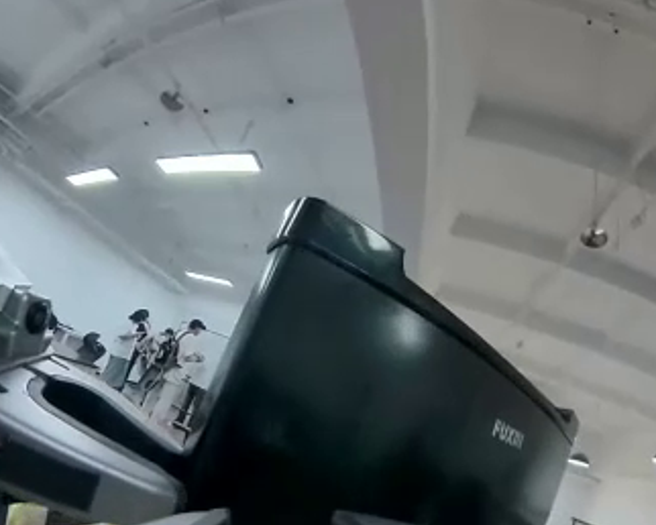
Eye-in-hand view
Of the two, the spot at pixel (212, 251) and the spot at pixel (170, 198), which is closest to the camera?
The nearer one is the spot at pixel (170, 198).
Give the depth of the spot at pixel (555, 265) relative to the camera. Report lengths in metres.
I'd say 3.47 meters.
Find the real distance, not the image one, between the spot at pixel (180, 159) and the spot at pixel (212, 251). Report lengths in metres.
Roughly 3.91 meters in a straight line.
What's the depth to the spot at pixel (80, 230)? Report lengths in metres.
The spot at pixel (80, 230) sits about 4.86 meters away.
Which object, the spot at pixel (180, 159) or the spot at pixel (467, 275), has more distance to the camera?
The spot at pixel (467, 275) is further away.
